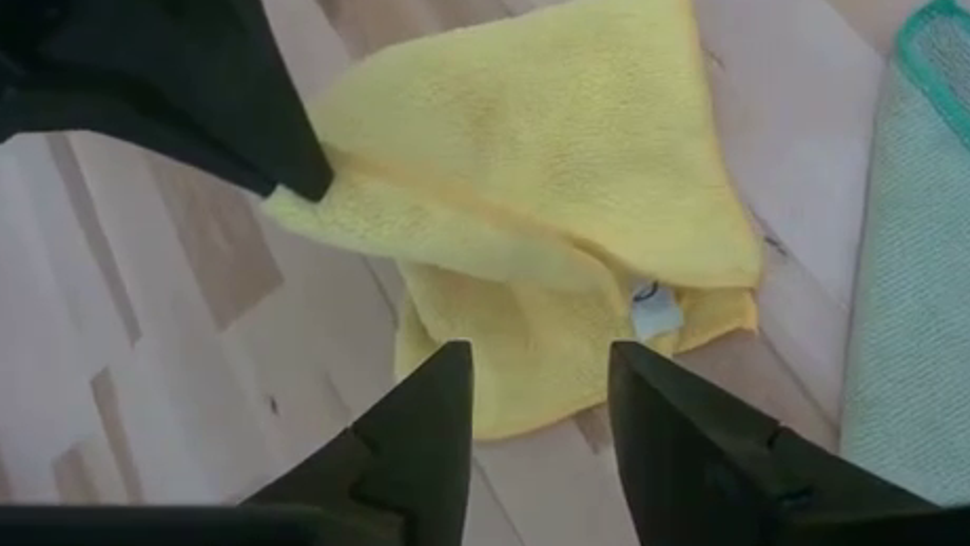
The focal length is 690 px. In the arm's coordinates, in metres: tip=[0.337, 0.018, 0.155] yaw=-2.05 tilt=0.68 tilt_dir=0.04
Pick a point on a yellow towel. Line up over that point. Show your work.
Yellow towel: pixel (591, 114)
Where the gripper would land: (667, 388)
Offset right in the image ≈ -0.017 m
Offset up in the image ≈ 0.099 m
Image right, in the arm's axes = (cos(yaw), sin(yaw)) = (cos(-2.05), sin(-2.05)) = (-0.461, -0.887)
Image up, in the arm's axes = (-sin(yaw), cos(yaw)) = (0.887, -0.461)
Move = offset right · image right + offset up · image up = -0.017 · (-0.461, -0.887) + 0.099 · (0.887, -0.461) = (0.096, -0.031) m
New position = tip + move = (0.337, 0.018) + (0.096, -0.031) = (0.433, -0.013) m
Length of the move = √(0.096² + (-0.031)²) = 0.101 m
Already lined up (within 0.02 m)? 0.101 ≥ 0.02, so no
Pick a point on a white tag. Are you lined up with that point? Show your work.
White tag: pixel (656, 315)
Where the gripper would land: (667, 388)
Offset right in the image ≈ -0.001 m
Offset up in the image ≈ 0.026 m
Image right, in the arm's axes = (cos(yaw), sin(yaw)) = (cos(-2.05), sin(-2.05)) = (-0.461, -0.887)
Image up, in the arm's axes = (-sin(yaw), cos(yaw)) = (0.887, -0.461)
Move = offset right · image right + offset up · image up = -0.001 · (-0.461, -0.887) + 0.026 · (0.887, -0.461) = (0.024, -0.011) m
New position = tip + move = (0.337, 0.018) + (0.024, -0.011) = (0.361, 0.007) m
Length of the move = √(0.024² + (-0.011)²) = 0.026 m
Lined up (within 0.02 m)? 0.026 ≥ 0.02, so no
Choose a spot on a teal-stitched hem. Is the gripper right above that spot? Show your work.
Teal-stitched hem: pixel (943, 9)
Where the gripper would land: (667, 388)
Offset right in the image ≈ 0.107 m
Offset up in the image ≈ 0.135 m
Image right, in the arm's axes = (cos(yaw), sin(yaw)) = (cos(-2.05), sin(-2.05)) = (-0.461, -0.887)
Image up, in the arm's axes = (-sin(yaw), cos(yaw)) = (0.887, -0.461)
Move = offset right · image right + offset up · image up = 0.107 · (-0.461, -0.887) + 0.135 · (0.887, -0.461) = (0.070, -0.157) m
New position = tip + move = (0.337, 0.018) + (0.070, -0.157) = (0.407, -0.139) m
Length of the move = √(0.070² + (-0.157)²) = 0.172 m
Lined up (within 0.02 m)? 0.172 ≥ 0.02, so no
